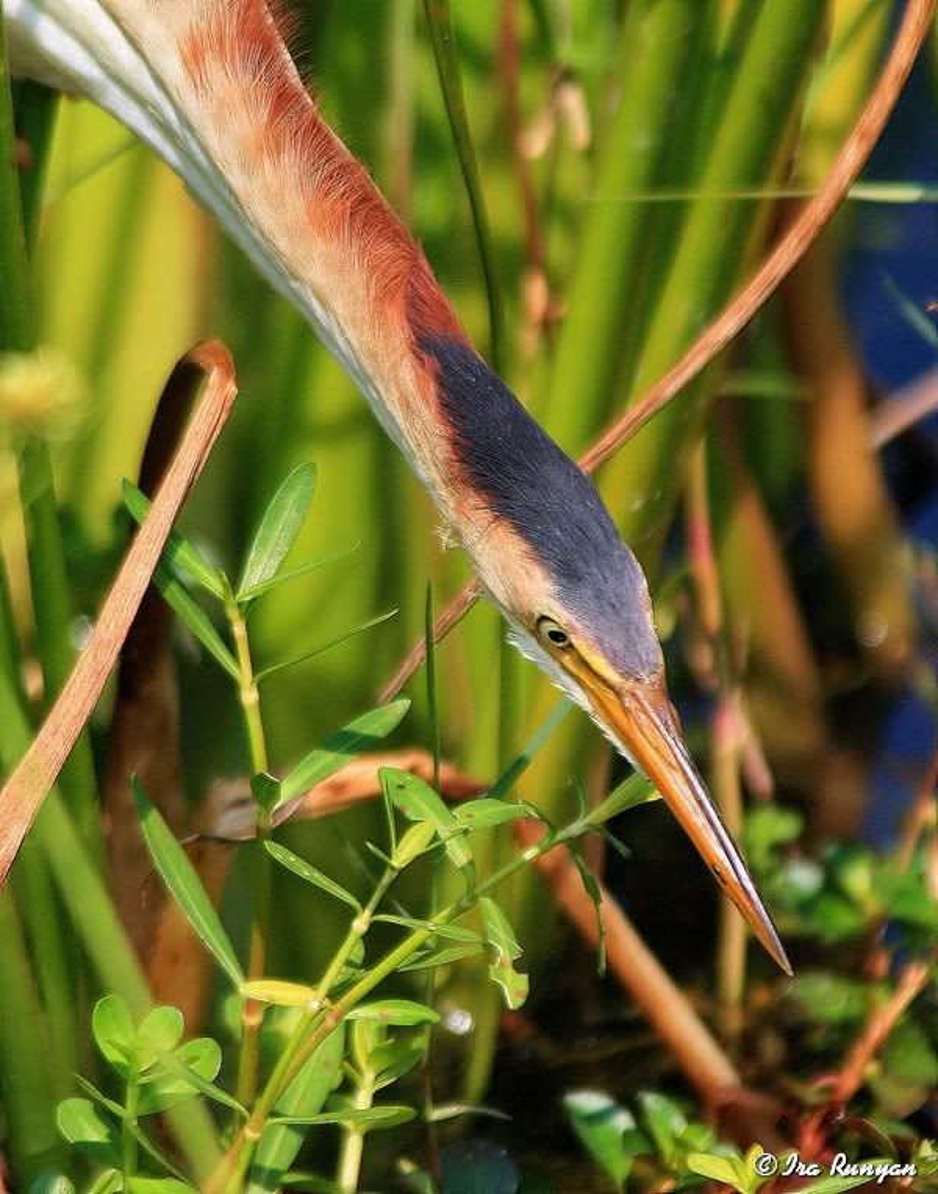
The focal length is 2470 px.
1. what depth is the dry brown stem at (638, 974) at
around 38.3 cm
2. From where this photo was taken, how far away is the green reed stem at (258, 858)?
around 29.9 cm
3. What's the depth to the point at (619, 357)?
around 37.0 cm
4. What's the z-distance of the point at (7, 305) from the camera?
around 28.9 cm
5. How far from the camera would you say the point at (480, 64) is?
around 38.2 cm
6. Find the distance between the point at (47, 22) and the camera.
around 37.0 cm
